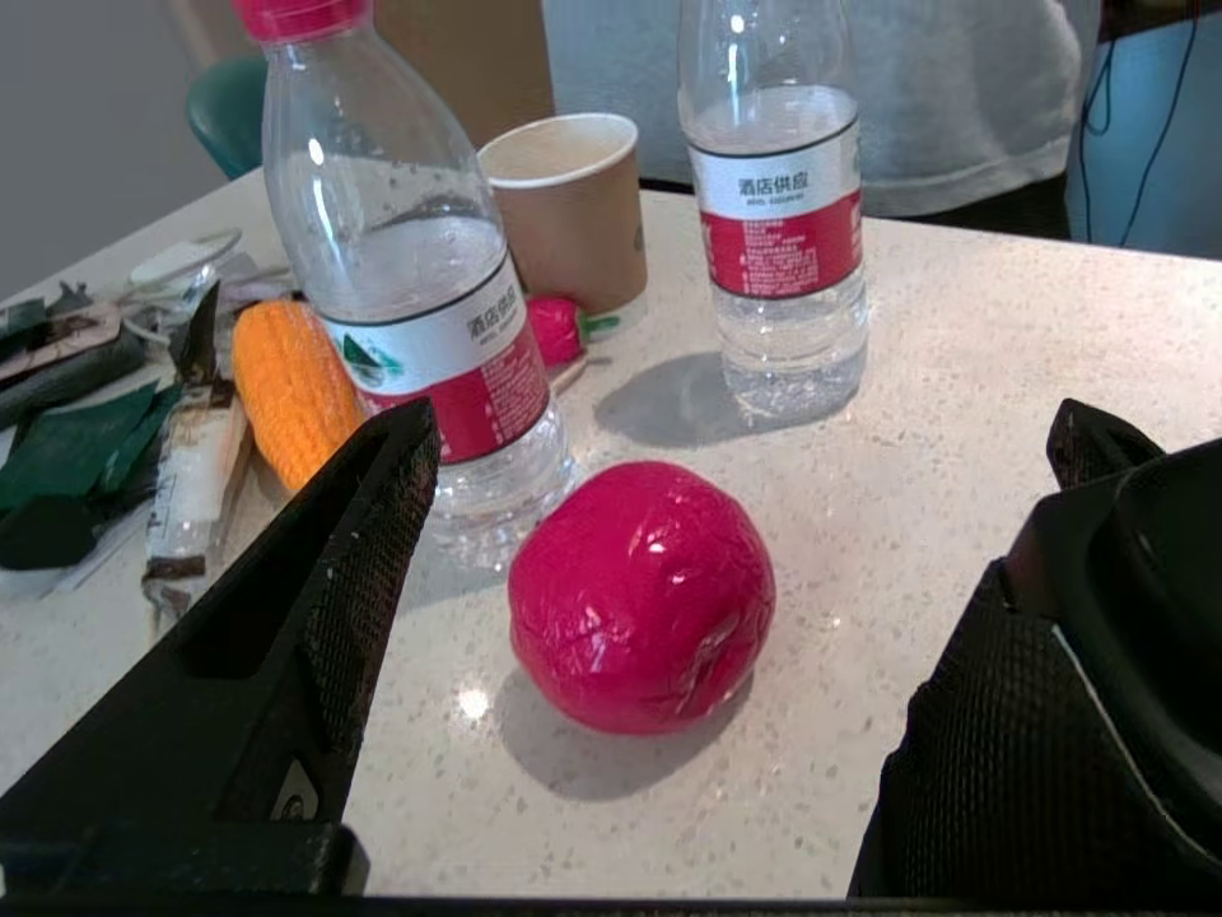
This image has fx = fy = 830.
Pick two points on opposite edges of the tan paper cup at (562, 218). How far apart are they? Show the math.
True span ≈ 9.3 cm
Opposite edges: (556, 115), (568, 297)
Span in the image = sqrt((568 - 556)^2 + (297 - 115)^2) = 182 px
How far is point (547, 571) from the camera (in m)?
0.230
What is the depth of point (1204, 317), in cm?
37.7
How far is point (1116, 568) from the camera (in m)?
0.062
